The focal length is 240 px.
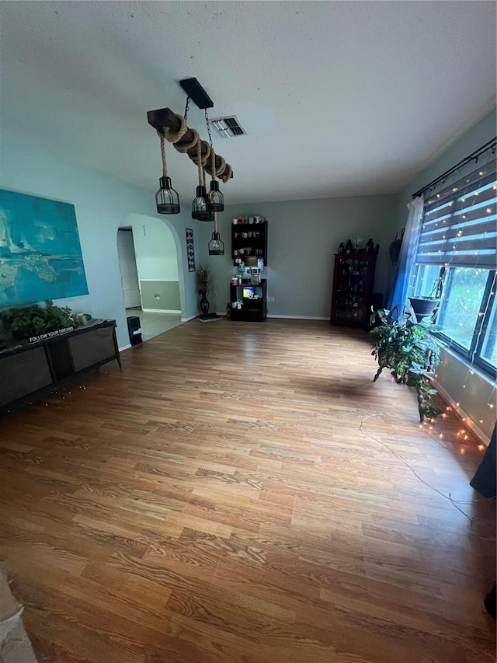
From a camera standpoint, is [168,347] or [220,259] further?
[220,259]

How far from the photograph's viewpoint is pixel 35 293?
8.52 feet

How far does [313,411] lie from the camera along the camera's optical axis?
229 centimetres

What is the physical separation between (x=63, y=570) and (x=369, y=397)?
8.41ft

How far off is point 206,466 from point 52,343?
78.8 inches

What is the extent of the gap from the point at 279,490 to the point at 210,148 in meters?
2.56

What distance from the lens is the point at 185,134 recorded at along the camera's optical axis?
1679 millimetres

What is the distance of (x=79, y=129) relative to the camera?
2.20m

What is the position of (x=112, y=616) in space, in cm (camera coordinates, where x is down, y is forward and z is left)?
(116, 98, 55)

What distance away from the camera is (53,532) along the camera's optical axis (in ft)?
4.25

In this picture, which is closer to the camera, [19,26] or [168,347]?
[19,26]

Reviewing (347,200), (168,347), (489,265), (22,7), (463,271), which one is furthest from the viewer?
(347,200)

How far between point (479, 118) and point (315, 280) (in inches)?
136

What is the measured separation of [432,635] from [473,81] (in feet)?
9.86

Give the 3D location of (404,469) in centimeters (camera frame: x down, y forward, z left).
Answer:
(94, 166, -107)

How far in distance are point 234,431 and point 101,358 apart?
202 centimetres

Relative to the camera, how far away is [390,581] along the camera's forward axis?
1084 millimetres

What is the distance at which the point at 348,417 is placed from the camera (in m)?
2.20

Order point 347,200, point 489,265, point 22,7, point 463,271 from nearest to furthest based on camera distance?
1. point 22,7
2. point 489,265
3. point 463,271
4. point 347,200

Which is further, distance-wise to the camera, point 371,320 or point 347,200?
point 347,200

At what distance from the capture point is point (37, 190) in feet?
8.48

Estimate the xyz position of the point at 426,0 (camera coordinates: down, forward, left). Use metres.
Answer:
(-1.48, 1.08, -0.80)

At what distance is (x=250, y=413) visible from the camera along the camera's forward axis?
2.27 meters
